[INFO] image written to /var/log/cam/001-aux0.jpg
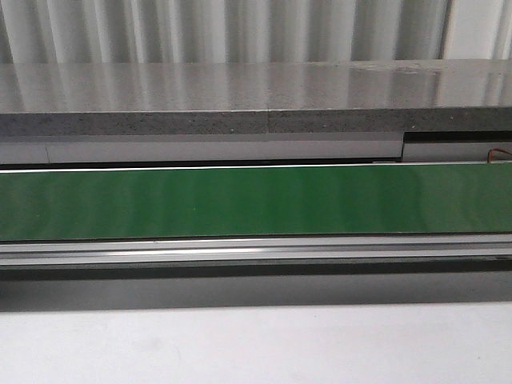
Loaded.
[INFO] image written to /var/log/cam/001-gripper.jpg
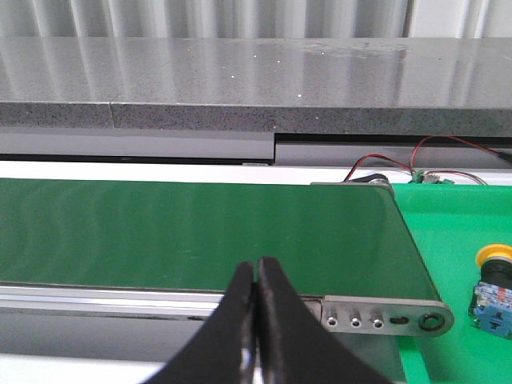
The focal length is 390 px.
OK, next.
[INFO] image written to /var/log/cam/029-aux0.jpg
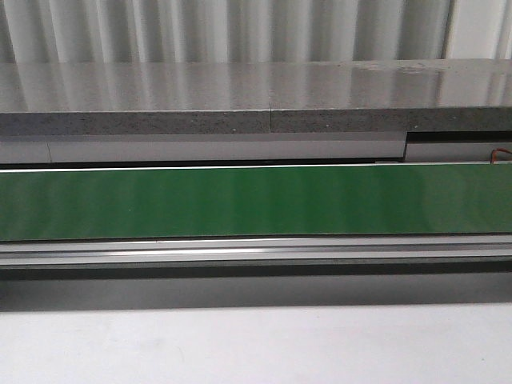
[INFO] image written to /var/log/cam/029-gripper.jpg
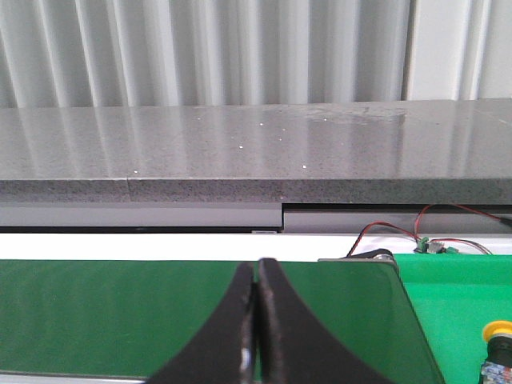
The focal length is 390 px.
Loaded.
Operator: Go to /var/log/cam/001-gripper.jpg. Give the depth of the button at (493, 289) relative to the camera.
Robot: Approximately 311 millimetres
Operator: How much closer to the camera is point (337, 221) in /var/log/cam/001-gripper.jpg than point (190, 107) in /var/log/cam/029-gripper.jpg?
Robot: 726 millimetres
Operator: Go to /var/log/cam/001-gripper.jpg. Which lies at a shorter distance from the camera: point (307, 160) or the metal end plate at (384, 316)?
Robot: The metal end plate at (384, 316)
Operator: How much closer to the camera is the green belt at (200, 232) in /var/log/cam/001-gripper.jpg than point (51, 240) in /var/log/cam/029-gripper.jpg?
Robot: 286 millimetres
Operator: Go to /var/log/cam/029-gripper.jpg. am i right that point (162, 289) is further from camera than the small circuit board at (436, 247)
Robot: No
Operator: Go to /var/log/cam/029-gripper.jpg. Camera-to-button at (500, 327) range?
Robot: Approximately 357 millimetres
